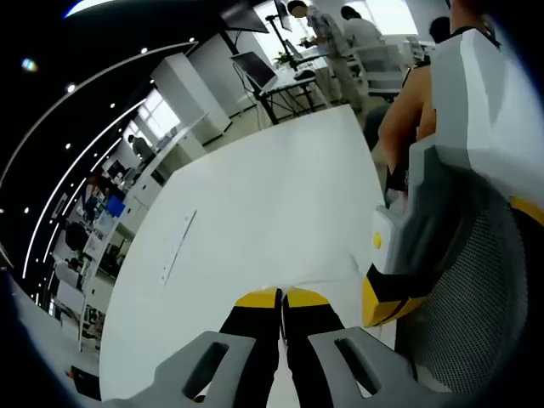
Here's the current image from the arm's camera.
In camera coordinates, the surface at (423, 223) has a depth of 6.1cm.
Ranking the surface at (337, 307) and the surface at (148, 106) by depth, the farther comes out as the surface at (148, 106).
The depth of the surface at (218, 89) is 396.6cm.
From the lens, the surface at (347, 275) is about 25.6cm away.
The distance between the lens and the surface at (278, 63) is 268.6cm.
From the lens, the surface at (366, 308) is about 10.2cm away.
